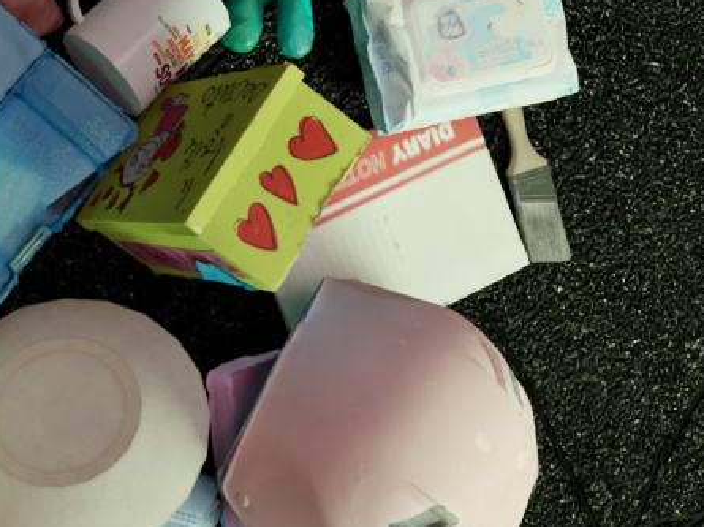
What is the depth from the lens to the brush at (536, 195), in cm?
114.5
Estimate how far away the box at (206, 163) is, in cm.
94.0
